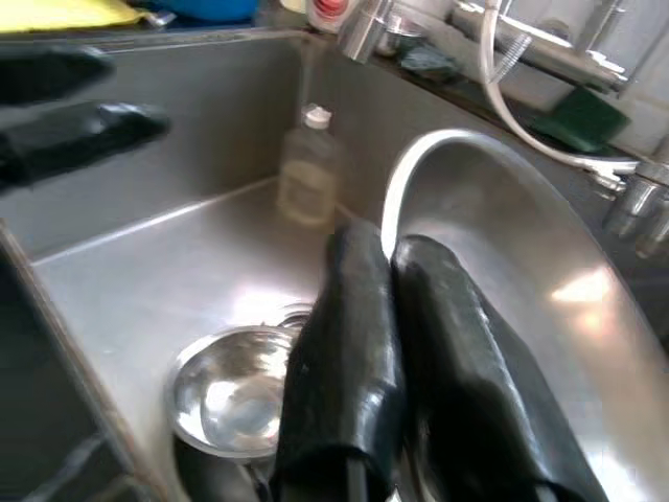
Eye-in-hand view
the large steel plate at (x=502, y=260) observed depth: 0.193m
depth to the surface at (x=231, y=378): 0.401m
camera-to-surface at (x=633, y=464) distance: 0.169m
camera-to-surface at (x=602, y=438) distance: 0.176m
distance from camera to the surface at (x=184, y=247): 0.535m
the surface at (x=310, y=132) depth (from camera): 0.524m
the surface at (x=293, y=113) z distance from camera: 0.611m
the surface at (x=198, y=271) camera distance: 0.513m
